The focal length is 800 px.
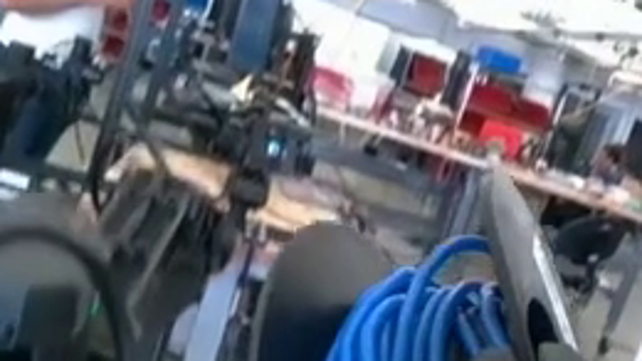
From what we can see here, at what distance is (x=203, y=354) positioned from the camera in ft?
7.593

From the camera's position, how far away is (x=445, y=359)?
0.118m

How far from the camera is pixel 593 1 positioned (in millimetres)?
5221

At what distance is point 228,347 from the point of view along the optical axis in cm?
244.0

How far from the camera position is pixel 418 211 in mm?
4883

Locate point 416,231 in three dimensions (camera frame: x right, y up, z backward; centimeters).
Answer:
(60.3, -31.5, -488.5)

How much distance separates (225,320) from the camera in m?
2.326

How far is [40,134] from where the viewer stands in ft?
7.414

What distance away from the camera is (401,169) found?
16.014 ft

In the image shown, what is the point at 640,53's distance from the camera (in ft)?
16.961
